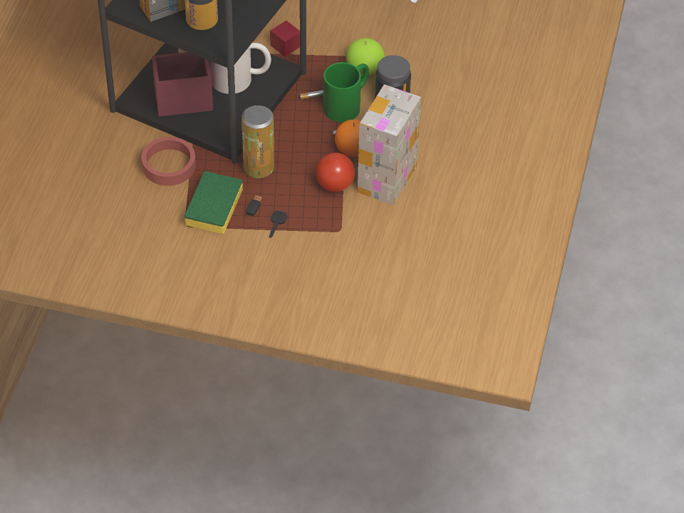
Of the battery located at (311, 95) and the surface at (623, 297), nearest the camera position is the battery located at (311, 95).
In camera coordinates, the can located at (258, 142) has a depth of 3.34 m.
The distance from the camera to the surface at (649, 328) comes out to 4.20 m.
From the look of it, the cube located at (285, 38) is 3.58 m from the camera.
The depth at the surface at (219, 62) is 3.27 m.
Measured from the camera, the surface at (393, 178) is 3.34 m away.
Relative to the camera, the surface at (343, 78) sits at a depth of 3.51 m.
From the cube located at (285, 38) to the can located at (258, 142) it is 0.31 m.
